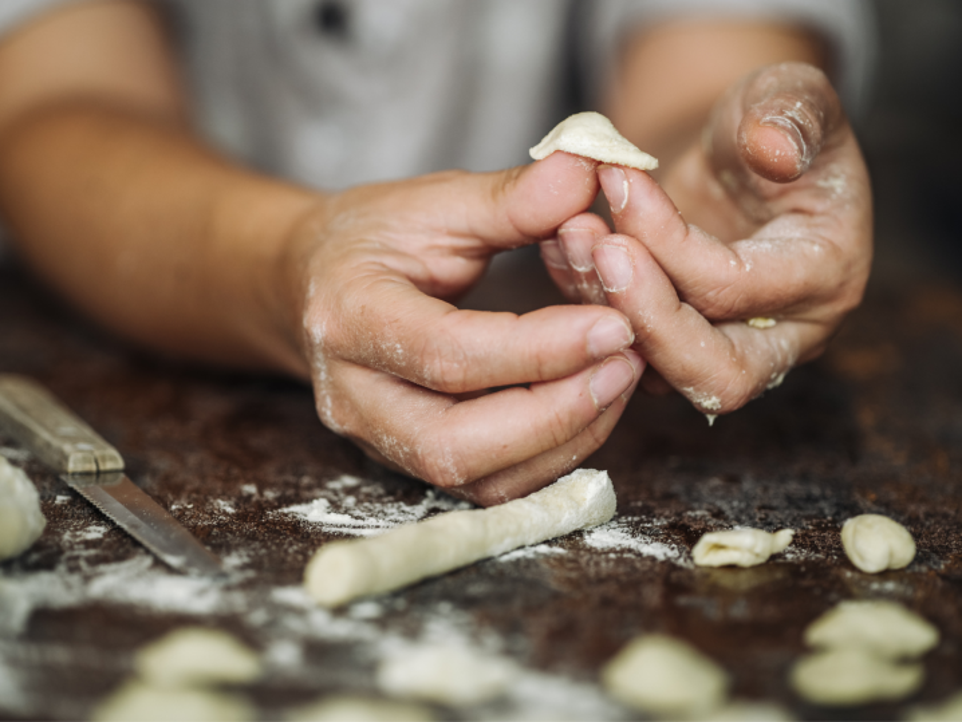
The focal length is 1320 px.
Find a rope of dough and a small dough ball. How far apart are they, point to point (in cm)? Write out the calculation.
Rope of dough: at (457, 539), depth ≈ 41.9 cm
Small dough ball: at (874, 630), depth ≈ 39.6 cm
Gap in the image plane ≈ 12.8 cm
Depth gap = 41.9 − 39.6 = 2.3 cm
Straight-line distance = √(gap in the image plane² + depth gap²) = √(12.8² + 2.3²) = 13.0 cm
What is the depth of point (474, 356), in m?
0.427
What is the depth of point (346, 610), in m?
0.403
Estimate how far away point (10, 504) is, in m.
0.414
